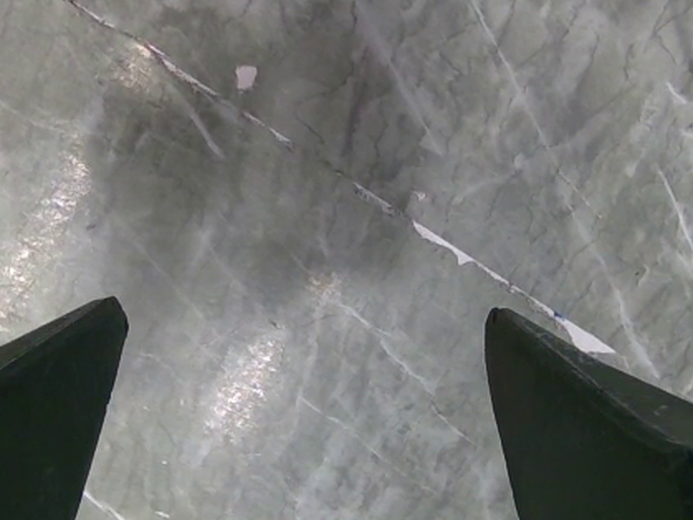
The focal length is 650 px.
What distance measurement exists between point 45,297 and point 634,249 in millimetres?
183

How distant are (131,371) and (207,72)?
0.09 metres

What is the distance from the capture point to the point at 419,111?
185 mm

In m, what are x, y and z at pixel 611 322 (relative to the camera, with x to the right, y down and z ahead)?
(0.088, 0.021, 0.219)

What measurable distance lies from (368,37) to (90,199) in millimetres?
89

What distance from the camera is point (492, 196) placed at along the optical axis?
197 mm

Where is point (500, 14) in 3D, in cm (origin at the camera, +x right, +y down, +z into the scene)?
(4.3, -6.9, 18.0)

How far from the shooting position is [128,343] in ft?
0.63

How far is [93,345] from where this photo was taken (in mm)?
131

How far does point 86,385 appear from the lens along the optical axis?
0.420ft

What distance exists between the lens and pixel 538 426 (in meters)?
0.11

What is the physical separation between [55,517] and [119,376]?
0.08 meters

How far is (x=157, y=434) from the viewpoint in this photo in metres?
0.20

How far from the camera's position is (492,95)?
187mm

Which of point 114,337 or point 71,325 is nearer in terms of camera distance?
point 71,325

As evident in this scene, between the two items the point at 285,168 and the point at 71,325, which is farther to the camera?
the point at 285,168

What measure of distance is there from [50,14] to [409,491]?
185 millimetres

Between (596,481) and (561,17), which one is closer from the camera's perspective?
(596,481)

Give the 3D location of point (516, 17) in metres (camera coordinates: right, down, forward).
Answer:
(0.048, -0.068, 0.182)

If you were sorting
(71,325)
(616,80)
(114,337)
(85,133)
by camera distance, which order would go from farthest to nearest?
(616,80)
(85,133)
(114,337)
(71,325)

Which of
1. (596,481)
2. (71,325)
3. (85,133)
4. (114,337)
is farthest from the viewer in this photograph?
(85,133)

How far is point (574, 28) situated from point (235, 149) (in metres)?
0.10

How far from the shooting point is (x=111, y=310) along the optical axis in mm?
144
